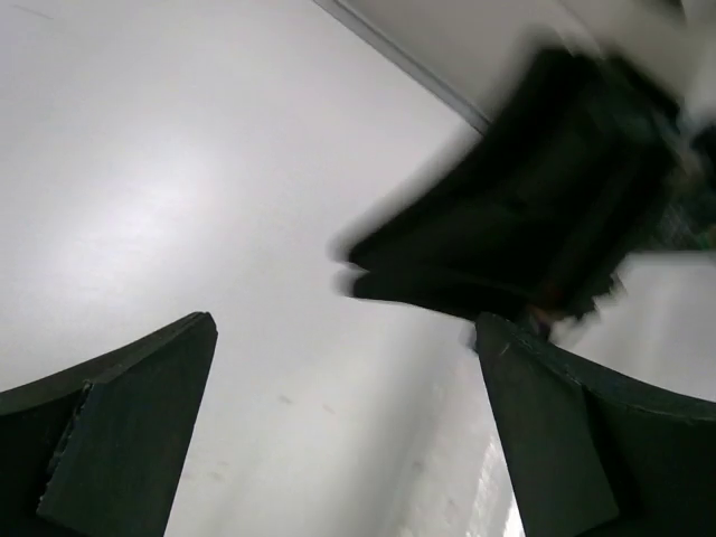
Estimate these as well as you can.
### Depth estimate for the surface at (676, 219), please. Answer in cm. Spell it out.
Seventeen centimetres

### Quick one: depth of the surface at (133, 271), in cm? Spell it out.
Forty-one centimetres

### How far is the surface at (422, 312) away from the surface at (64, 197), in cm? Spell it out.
Thirty-nine centimetres

